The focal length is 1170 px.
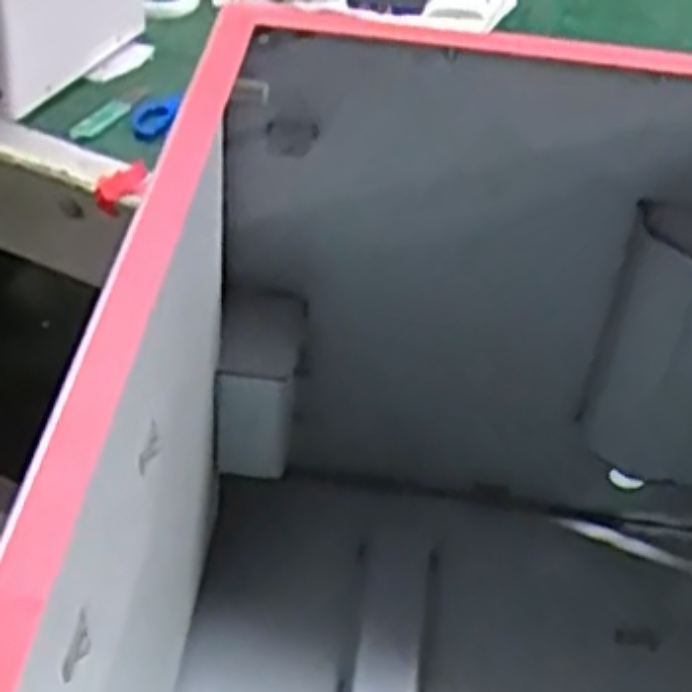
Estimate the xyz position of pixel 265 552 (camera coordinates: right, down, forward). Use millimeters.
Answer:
(-45, 115, 649)

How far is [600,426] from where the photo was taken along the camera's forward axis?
650 mm

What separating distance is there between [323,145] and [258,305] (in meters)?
0.11

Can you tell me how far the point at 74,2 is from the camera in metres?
0.96

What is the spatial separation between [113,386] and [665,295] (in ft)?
1.05

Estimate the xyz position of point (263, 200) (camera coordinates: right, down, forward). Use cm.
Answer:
(-4.1, -7.2, 57.9)

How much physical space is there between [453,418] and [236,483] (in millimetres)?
133

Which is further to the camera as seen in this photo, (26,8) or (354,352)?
(26,8)

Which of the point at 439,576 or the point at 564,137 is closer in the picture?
the point at 564,137

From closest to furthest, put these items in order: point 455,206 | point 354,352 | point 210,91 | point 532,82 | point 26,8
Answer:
point 210,91
point 532,82
point 455,206
point 354,352
point 26,8

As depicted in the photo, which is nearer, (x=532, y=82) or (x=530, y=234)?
(x=532, y=82)

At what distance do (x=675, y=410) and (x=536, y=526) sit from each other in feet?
0.44

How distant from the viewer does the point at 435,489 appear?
0.71 m

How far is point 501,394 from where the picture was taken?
0.68m

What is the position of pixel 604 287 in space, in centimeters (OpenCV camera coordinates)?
(13.6, -3.1, 62.3)

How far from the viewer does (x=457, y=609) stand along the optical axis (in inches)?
26.08

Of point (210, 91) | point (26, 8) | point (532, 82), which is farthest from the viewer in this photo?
point (26, 8)

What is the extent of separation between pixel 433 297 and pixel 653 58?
187 mm

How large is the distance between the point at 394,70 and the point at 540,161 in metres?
0.09

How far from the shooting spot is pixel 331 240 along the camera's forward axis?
0.61 m

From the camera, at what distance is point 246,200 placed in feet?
1.90

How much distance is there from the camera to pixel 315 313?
0.64 metres

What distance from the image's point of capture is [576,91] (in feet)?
1.74
